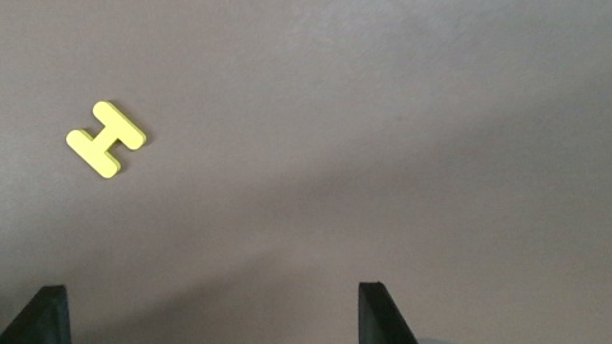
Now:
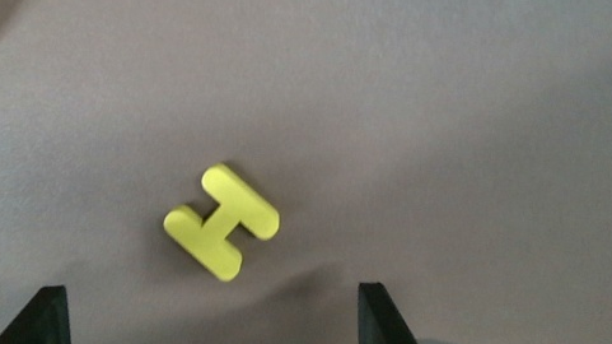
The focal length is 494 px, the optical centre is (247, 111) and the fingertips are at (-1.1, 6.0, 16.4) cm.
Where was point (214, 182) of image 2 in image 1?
[101, 111]
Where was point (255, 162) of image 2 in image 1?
[134, 102]
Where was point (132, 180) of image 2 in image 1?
[47, 111]
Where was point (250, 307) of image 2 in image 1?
[124, 199]
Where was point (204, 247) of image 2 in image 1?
[92, 156]
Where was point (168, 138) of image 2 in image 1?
[74, 83]
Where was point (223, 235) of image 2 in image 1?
[105, 147]
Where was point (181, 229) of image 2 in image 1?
[78, 144]
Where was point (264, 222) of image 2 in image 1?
[134, 139]
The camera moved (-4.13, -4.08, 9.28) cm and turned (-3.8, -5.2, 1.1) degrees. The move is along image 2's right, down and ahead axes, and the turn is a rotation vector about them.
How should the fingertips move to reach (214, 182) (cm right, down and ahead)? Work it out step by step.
Match in image 1: (101, 111)
Lens distortion: small
Corrected for the turn = (101, 111) rotated by (3.8, 5.2, -1.1) degrees = (148, 81)
Shift in y = 81 - 182 = -101 px
Pixels from centre = 81 - 111 = -30 px
Depth = (focal length * move down - pixels from centre * move ahead) / shift = (494 * (-4.08) - (-30) * 9.28) / (-101) = (-2015.52 - (-278.4)) / (-101) = -1737.12 / (-101) = 17.2 cm
Right of the camera = (x - centre x) * depth / focal length = (214 - 247) * 17.2 / 494 = -1.1 cm
Down from the camera = (y - centre y) * depth / focal length = (182 - 111) * 17.2 / 494 = 2.5 cm
From the fingertips = (right, down, depth) - fingertips = (-1.1, 2.5, 17.2) - (-1.1, 6.0, 16.4) = (0.0, -3.5, 0.8) cm
Between the fingers? no
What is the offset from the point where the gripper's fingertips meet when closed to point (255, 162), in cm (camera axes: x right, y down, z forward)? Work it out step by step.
Match in image 1: (134, 102)
Lens distortion: small
Corrected for the turn = (134, 102) rotated by (3.8, 5.2, -1.1) degrees = (180, 71)
Shift in y = 71 - 162 = -91 px
Pixels from centre = 71 - 111 = -40 px
Depth = (focal length * move down - pixels from centre * move ahead) / shift = (494 * (-4.08) - (-40) * 9.28) / (-91) = (-2015.52 - (-371.2)) / (-91) = -1644.32 / (-91) = 18.1 cm
Right of the camera = (x - centre x) * depth / focal length = (255 - 247) * 18.1 / 494 = 0.3 cm
Down from the camera = (y - centre y) * depth / focal length = (162 - 111) * 18.1 / 494 = 1.9 cm
From the fingertips = (right, down, depth) - fingertips = (0.3, 1.9, 18.1) - (-1.1, 6.0, 16.4) = (1.4, -4.1, 1.7) cm
Between the fingers? no
